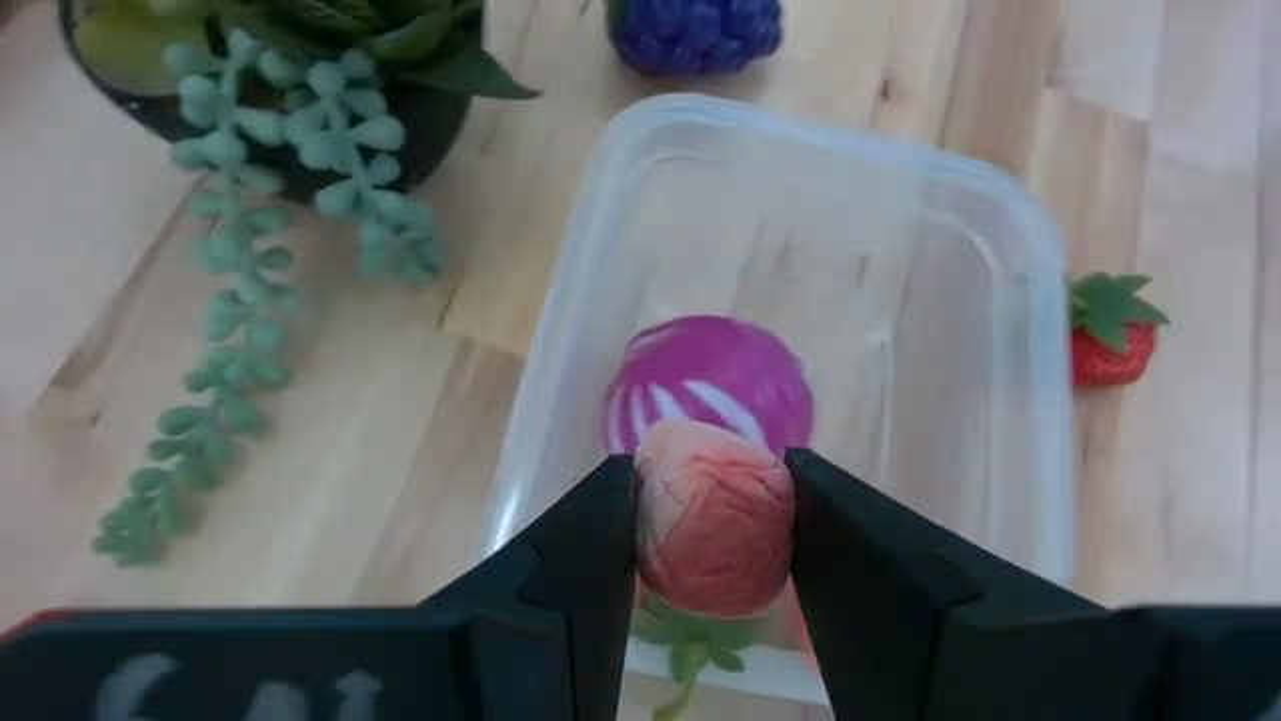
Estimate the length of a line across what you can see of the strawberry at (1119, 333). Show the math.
Real size ≈ 3.2 cm
Edge pixels: (1119, 277), (1119, 383)
Size in the image = 383 - 277 = 106 px
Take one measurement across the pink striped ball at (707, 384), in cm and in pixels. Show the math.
Real size ≈ 4.6 cm
Edge pixels: (611, 384), (807, 384)
Size in the image = 807 - 611 = 196 px
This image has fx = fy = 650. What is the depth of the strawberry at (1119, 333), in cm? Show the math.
Depth = focal length * real size / size in the image = 650 * 3.2 / 106 = 19.6 cm
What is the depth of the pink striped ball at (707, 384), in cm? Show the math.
Depth = focal length * real size / size in the image = 650 * 4.6 / 196 = 15.3 cm
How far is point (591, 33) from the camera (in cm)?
24.2
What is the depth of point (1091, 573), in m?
0.191
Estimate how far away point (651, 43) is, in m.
0.208
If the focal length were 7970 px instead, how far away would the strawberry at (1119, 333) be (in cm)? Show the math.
Depth = focal length * real size / size in the image = 7970 * 3.2 / 106 = 240.6 cm
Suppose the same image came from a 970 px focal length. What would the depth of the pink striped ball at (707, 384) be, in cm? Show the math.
Depth = focal length * real size / size in the image = 970 * 4.6 / 196 = 22.8 cm
